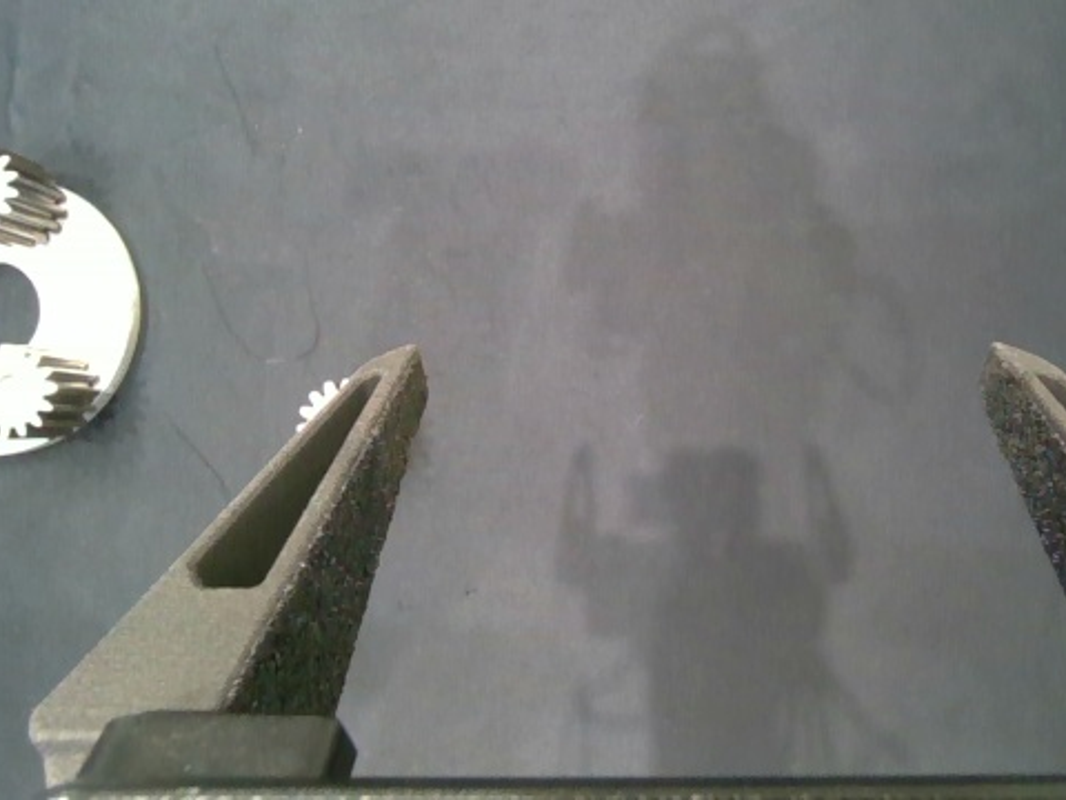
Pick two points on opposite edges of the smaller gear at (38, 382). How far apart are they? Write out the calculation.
Physical size: about 3.8 cm
Edge pixels: (37, 435), (40, 351)
Size in pixels = sqrt((40 - 37)^2 + (435 - 351)^2) = 84 px
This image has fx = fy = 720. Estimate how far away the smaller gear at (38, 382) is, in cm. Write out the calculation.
Distance = focal length * physical size / size in pixels = 720 * 3.8 / 84 = 32.6 cm
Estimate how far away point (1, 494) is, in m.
0.352
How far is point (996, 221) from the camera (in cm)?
33.5
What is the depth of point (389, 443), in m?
0.108
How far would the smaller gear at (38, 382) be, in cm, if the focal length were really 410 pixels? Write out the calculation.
Distance = focal length * physical size / size in pixels = 410 * 3.8 / 84 = 18.5 cm
